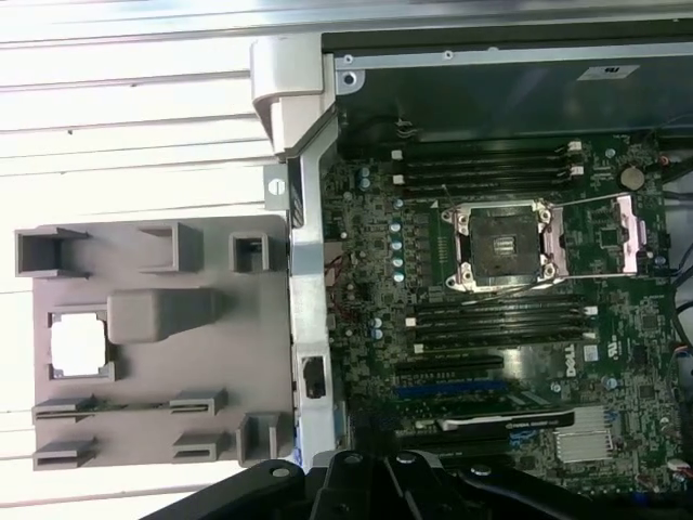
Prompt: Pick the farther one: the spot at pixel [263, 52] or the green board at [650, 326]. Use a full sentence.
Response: In terms of distance to the camera, between the spot at pixel [263, 52] and the green board at [650, 326] the larger belongs to the green board at [650, 326].

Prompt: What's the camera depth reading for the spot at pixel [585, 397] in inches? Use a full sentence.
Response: The spot at pixel [585, 397] has a depth from the camera of 14.2 inches.

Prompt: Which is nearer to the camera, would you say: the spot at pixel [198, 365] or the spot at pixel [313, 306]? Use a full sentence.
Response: Measured from the camera, the closer of the spot at pixel [198, 365] and the spot at pixel [313, 306] is the spot at pixel [313, 306].

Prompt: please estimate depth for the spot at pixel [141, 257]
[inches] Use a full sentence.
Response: Measured from the camera, the spot at pixel [141, 257] is 14.4 inches away.

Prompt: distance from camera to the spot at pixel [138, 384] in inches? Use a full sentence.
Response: From where the picture was taken, the spot at pixel [138, 384] is about 14.2 inches away.

